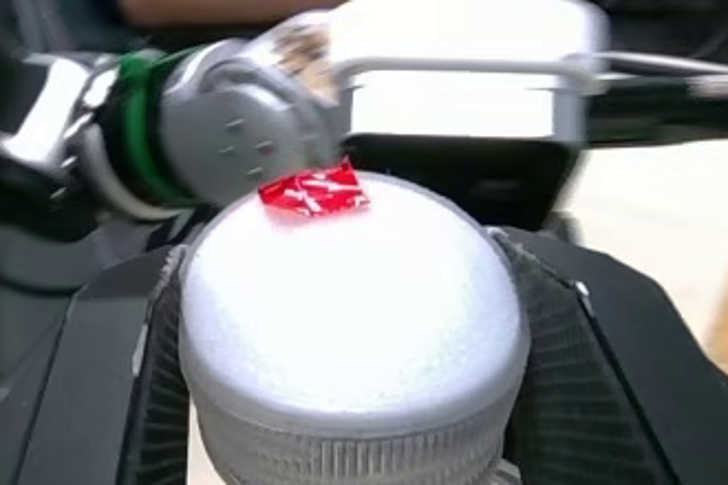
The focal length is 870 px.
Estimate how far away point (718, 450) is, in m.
0.061
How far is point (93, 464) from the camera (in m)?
0.062
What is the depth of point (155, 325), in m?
0.079
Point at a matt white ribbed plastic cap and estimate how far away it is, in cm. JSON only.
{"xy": [354, 342], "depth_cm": 7.8}
